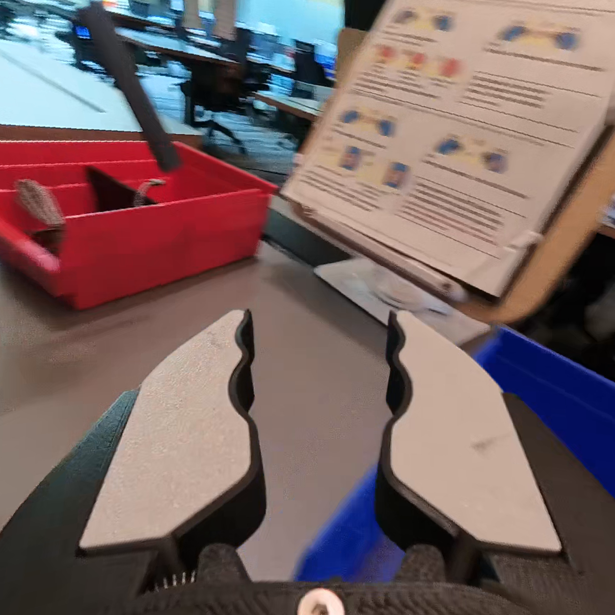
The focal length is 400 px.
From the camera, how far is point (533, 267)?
371mm

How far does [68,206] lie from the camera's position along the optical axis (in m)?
0.545

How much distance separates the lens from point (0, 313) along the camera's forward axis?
0.381 metres

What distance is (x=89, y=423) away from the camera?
0.296 metres

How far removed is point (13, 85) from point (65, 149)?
2.199 feet

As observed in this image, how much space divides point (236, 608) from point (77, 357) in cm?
36.1

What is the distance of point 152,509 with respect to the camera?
0.212 ft

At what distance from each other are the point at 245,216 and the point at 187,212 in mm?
98

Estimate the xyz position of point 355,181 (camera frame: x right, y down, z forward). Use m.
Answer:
(0.058, -0.144, 0.477)

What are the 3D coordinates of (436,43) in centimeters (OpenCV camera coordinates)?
(14.6, -29.1, 46.3)

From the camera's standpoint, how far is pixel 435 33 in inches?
18.36

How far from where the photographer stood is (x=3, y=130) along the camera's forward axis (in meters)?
0.723

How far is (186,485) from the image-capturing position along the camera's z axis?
2.71 inches

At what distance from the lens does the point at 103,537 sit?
0.061 metres

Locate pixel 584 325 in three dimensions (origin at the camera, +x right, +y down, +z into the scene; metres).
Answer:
(1.305, 0.092, 1.805)
